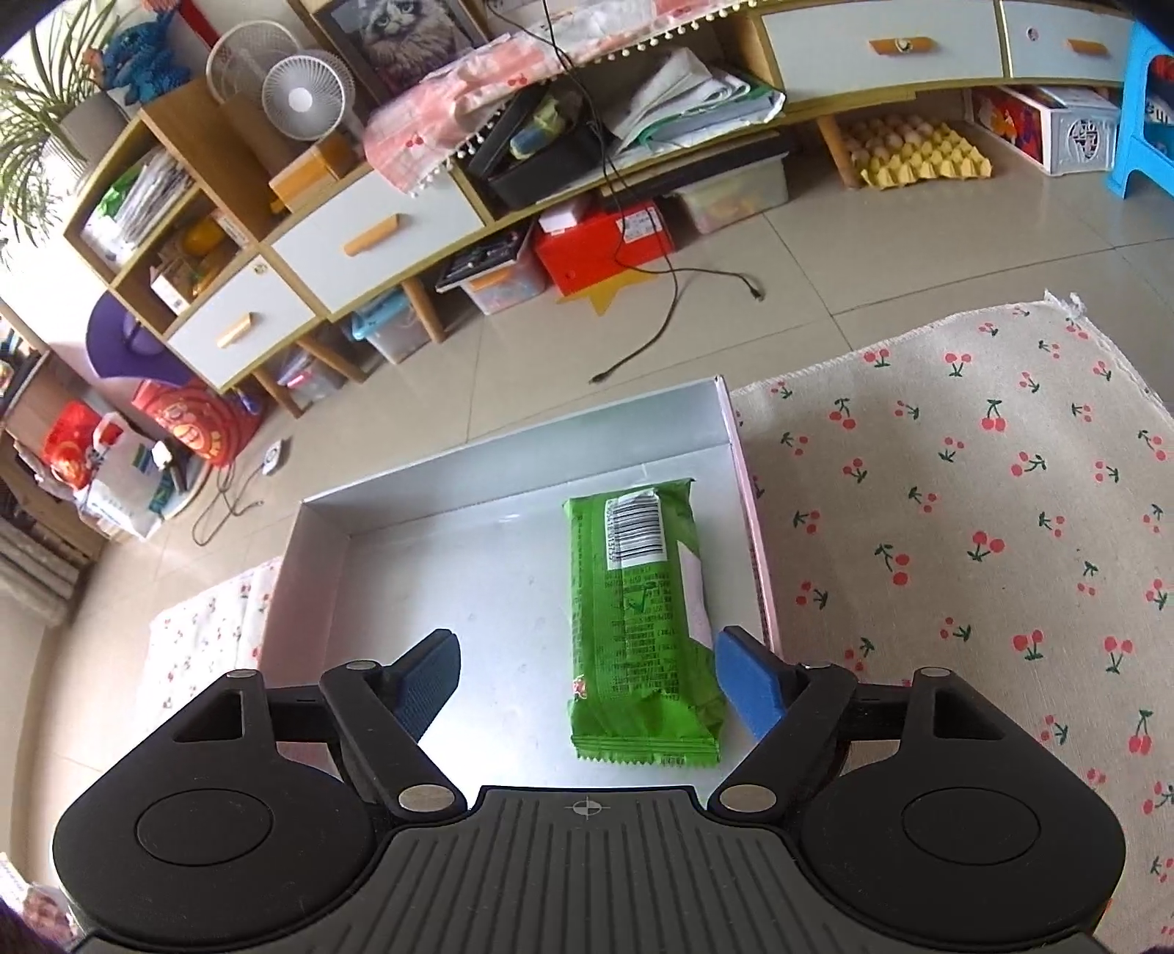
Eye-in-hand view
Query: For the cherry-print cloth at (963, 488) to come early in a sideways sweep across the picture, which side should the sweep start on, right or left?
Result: right
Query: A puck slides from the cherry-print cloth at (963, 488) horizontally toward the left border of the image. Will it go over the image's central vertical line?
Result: yes
